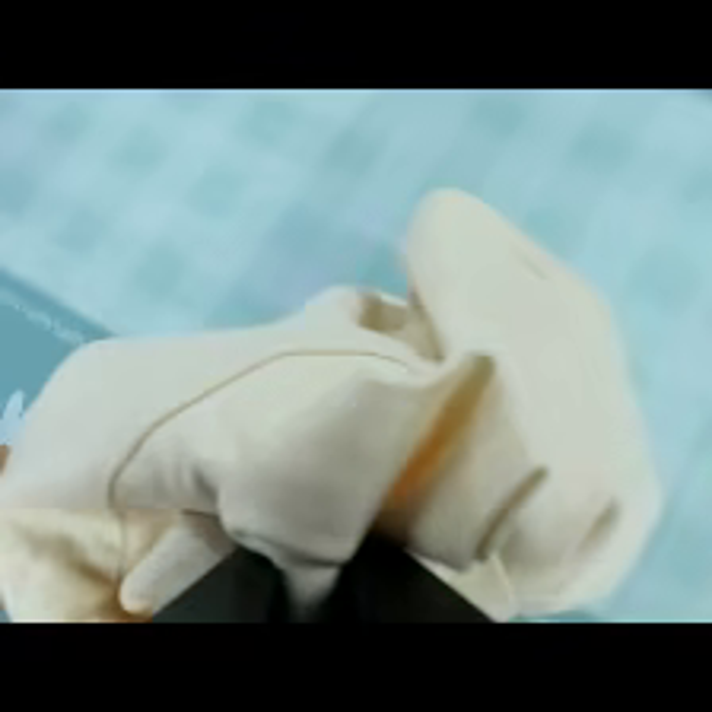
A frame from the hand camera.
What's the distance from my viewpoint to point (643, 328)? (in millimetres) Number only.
458
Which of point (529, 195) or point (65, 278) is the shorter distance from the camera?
point (529, 195)
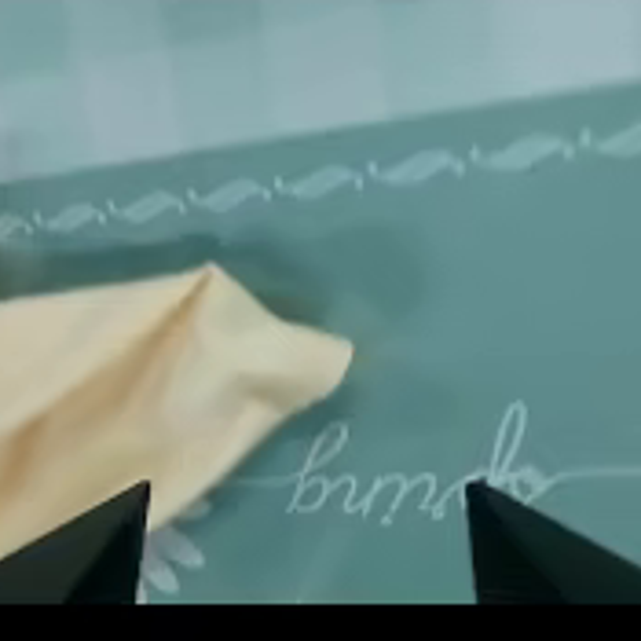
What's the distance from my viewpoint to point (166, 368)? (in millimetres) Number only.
329
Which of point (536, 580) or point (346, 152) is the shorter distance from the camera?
point (536, 580)
